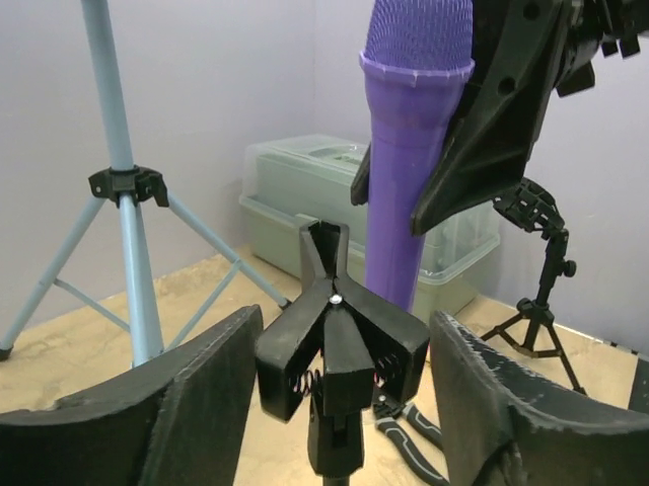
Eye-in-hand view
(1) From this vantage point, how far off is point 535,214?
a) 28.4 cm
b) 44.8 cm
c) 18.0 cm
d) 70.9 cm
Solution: b
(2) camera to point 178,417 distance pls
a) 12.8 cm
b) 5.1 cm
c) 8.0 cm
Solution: c
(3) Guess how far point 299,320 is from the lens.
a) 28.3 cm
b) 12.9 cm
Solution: b
